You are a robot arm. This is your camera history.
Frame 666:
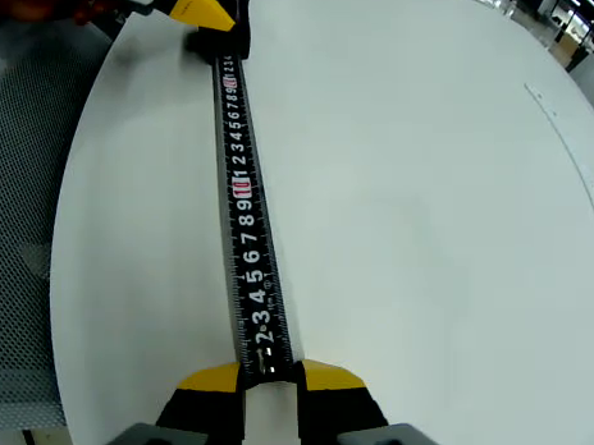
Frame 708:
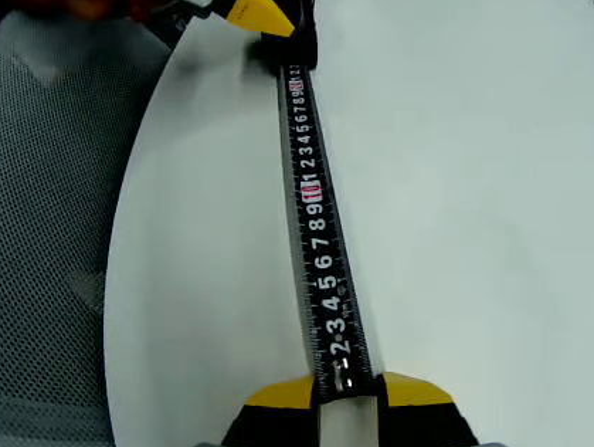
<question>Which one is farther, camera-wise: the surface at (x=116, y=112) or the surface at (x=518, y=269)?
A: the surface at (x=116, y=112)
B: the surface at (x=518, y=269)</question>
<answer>A</answer>
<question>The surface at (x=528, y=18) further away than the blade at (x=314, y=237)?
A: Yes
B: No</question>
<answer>A</answer>
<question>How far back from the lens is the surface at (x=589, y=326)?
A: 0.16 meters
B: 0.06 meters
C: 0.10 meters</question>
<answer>C</answer>
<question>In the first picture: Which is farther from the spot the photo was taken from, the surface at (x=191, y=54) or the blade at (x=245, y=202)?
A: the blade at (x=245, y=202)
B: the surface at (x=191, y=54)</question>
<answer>B</answer>
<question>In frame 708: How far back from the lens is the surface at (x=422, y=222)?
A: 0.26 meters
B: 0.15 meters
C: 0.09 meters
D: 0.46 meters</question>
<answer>B</answer>
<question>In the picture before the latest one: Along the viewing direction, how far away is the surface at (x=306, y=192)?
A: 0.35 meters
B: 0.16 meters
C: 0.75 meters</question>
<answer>B</answer>
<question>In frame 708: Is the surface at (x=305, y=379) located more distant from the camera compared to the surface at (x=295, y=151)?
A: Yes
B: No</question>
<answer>B</answer>
